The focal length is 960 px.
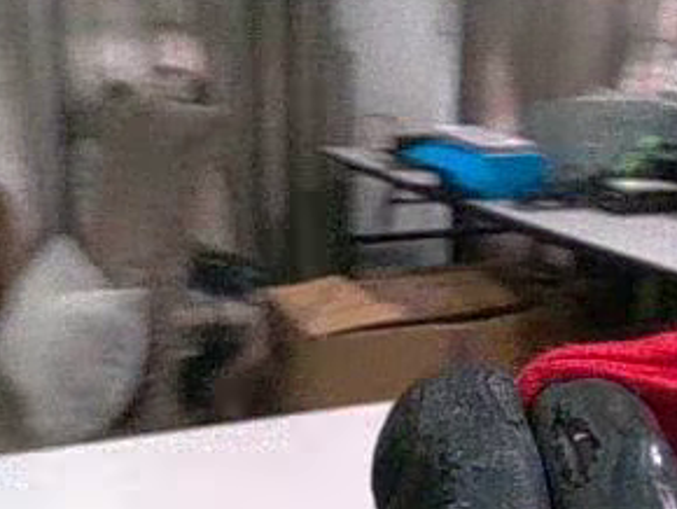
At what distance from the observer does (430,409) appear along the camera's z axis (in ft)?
0.275

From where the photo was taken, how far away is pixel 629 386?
0.376ft

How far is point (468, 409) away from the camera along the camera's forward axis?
0.270 feet

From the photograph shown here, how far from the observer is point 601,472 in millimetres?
72

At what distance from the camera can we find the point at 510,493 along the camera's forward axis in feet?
0.227
